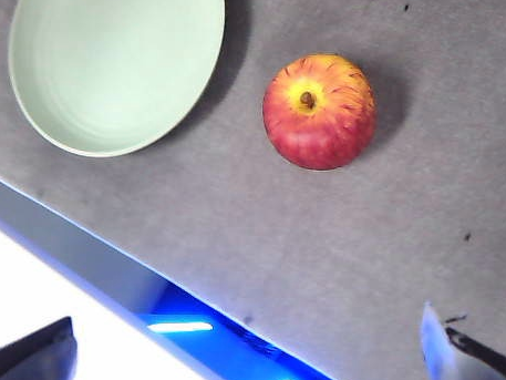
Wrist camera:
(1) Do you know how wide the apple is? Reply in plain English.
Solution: About 7.1 cm across.
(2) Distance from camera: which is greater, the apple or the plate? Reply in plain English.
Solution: It's the plate.
